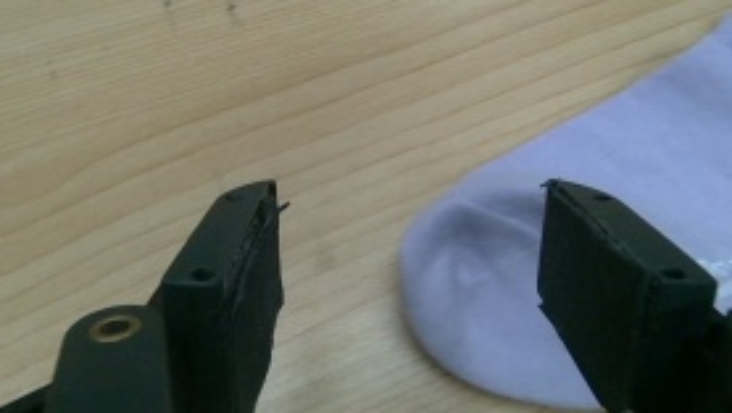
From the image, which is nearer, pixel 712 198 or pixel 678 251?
pixel 678 251

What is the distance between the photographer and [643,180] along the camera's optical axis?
16.7 centimetres

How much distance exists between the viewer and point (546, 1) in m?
0.200

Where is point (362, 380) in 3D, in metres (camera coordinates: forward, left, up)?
(0.146, 0.001, -0.044)

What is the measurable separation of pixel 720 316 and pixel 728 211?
11.0 centimetres

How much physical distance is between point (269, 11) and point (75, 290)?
11.1 cm

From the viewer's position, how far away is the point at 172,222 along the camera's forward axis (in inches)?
6.46

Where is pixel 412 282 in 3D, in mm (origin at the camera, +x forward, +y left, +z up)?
(155, -12, -20)

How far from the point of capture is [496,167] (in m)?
0.169

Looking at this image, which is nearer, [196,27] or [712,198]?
[712,198]

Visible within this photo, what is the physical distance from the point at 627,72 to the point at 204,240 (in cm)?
16.0

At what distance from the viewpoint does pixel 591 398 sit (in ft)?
0.464

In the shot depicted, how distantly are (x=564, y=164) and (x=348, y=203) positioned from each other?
6.4cm

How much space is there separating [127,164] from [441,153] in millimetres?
95

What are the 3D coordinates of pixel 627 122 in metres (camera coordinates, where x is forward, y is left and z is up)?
(0.173, -0.079, 0.026)

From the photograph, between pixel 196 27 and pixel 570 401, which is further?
pixel 196 27

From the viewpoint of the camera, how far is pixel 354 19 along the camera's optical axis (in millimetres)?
197

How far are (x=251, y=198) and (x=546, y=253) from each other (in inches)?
2.04

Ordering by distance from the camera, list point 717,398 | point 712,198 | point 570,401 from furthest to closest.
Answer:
point 712,198 → point 570,401 → point 717,398

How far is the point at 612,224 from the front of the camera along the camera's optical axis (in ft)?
0.275

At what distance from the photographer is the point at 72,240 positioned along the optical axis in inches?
6.36

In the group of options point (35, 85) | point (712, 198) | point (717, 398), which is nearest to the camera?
point (717, 398)

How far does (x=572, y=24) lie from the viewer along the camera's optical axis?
0.642ft
